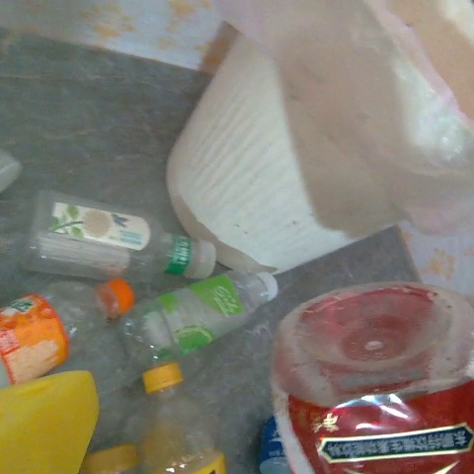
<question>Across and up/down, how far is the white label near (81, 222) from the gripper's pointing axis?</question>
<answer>6.5 in to the left and 2.1 in down</answer>
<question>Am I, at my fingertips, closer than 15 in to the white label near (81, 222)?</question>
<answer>Yes</answer>
